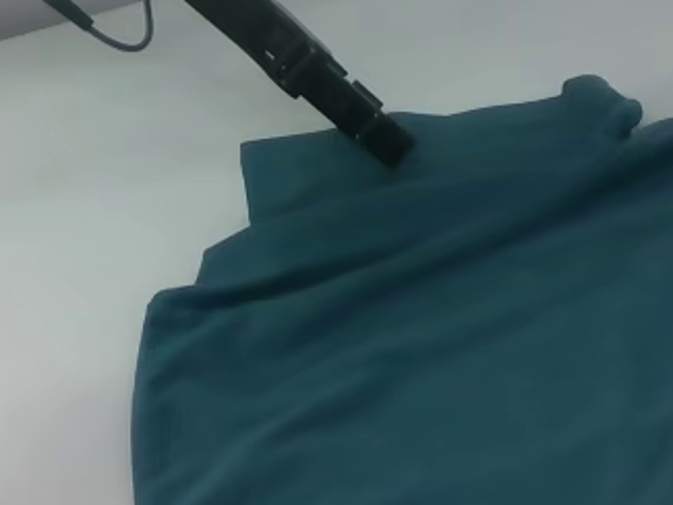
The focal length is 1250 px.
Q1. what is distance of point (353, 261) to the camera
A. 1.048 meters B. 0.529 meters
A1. B

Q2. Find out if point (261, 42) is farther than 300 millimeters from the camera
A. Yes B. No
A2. A

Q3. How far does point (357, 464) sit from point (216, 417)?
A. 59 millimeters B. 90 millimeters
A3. A

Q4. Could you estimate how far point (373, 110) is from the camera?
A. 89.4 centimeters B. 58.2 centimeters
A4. B

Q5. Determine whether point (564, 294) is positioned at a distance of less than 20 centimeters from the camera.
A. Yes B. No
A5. B

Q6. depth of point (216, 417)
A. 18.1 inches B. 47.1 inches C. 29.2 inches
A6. A

